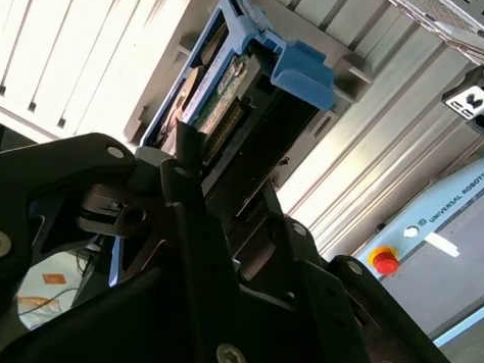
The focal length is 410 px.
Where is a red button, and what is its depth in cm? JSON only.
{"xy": [386, 264], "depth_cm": 50.7}
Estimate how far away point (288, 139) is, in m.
0.13
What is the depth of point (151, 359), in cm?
6.8
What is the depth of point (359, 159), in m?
0.49
